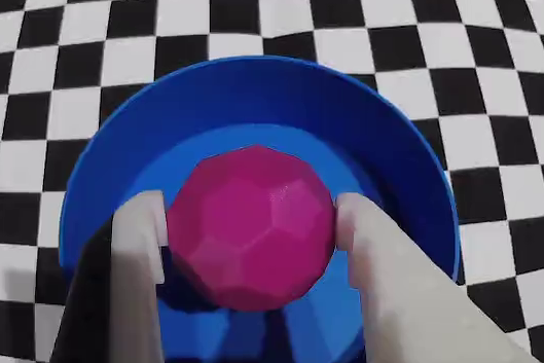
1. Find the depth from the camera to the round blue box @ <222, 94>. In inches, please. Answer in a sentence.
In camera coordinates, the round blue box @ <222, 94> has a depth of 6.7 in.
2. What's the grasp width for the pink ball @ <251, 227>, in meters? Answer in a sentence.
The physical width of the pink ball @ <251, 227> comes out to 0.038 m.
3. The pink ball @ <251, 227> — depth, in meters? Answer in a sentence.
Seen from the camera, the pink ball @ <251, 227> lies at a depth of 0.115 m.
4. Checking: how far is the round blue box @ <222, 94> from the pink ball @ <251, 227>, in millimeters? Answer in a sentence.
The Euclidean distance from the round blue box @ <222, 94> to the pink ball @ <251, 227> measures 63 mm.
